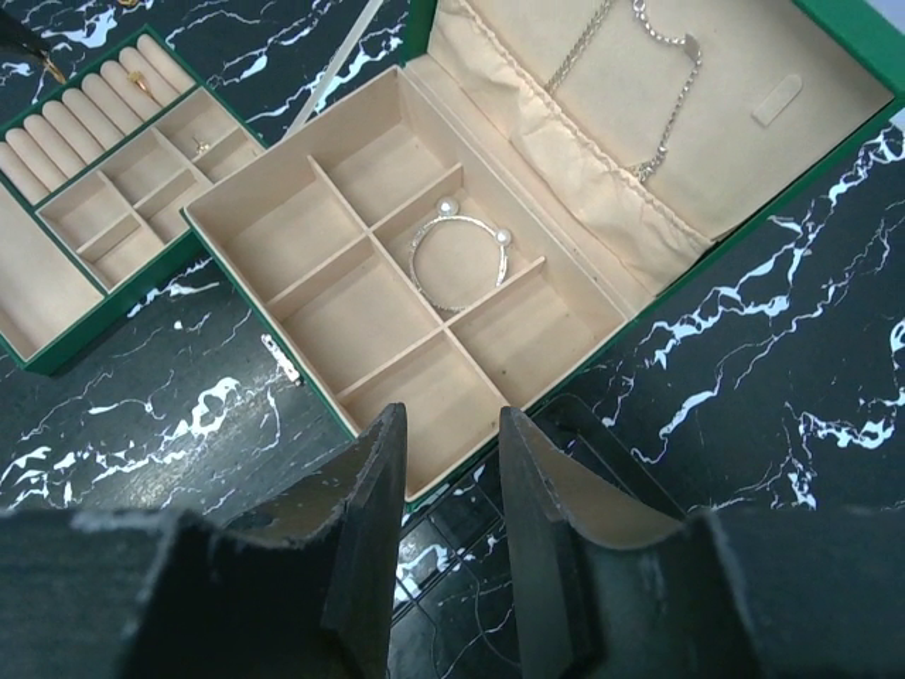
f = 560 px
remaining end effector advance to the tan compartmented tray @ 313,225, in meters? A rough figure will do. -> That'd be 0.24 m.
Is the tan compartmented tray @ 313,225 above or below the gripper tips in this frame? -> The tan compartmented tray @ 313,225 appears above the gripper tips in the frame.
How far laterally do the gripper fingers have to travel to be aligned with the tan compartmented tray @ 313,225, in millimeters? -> About 100 mm to the left, I think.
